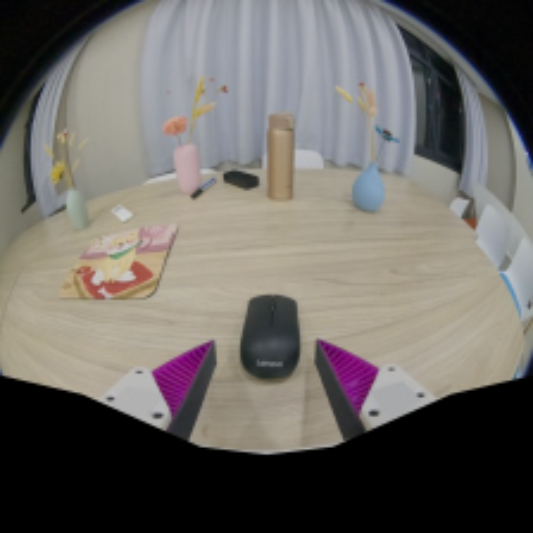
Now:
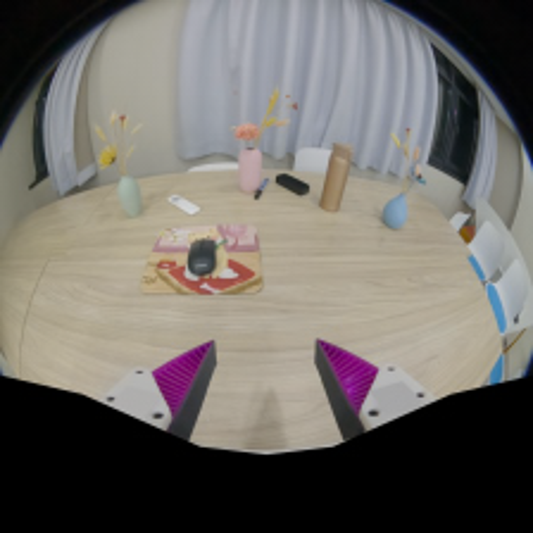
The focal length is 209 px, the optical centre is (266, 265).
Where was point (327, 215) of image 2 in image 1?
[275, 204]
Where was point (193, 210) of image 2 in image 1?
[126, 217]
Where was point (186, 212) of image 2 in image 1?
[120, 220]
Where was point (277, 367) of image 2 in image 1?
hidden
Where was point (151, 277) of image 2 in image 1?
[69, 282]
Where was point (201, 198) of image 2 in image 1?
[140, 205]
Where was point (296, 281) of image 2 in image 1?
[200, 283]
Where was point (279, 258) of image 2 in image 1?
[190, 255]
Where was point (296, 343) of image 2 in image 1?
hidden
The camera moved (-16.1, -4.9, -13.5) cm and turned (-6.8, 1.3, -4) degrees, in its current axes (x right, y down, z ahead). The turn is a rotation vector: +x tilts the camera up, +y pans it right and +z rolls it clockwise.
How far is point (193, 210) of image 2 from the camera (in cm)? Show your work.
Same point in image 1: (126, 217)
Lens distortion: too large to triangulate
Estimated depth ≈ 55.3 cm
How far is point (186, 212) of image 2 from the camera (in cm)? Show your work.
Same point in image 1: (120, 220)
Lens distortion: too large to triangulate
Estimated depth ≈ 55.7 cm
